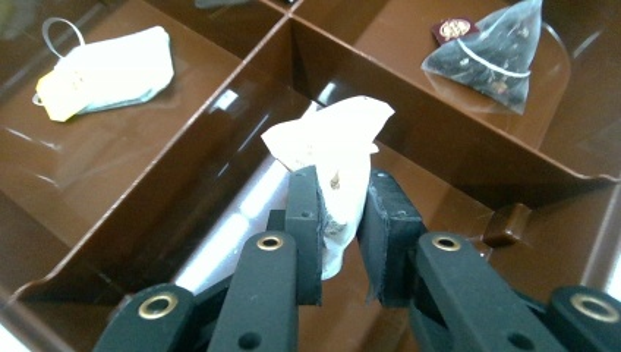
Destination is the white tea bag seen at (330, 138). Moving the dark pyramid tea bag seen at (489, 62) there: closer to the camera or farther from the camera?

Closer

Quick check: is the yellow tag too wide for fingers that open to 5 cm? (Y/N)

N

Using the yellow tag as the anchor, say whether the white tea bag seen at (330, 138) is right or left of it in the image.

Right

